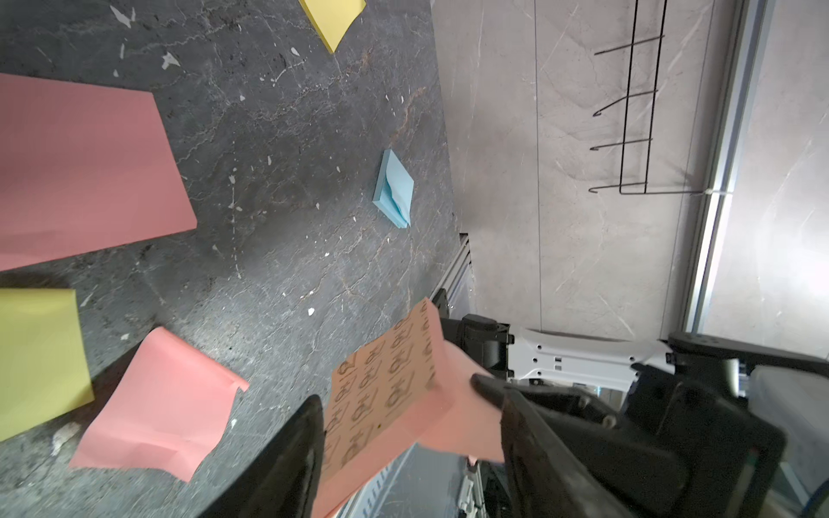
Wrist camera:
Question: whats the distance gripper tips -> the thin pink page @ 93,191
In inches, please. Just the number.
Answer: 7.3

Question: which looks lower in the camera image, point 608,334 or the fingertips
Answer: The fingertips

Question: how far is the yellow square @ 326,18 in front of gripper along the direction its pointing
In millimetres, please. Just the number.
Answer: 289

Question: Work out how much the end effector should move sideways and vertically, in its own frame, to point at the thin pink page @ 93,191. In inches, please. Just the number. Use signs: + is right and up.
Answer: -6.3, 1.8

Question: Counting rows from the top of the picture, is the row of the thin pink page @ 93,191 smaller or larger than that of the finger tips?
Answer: Smaller

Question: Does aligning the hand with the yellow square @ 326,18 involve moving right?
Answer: No

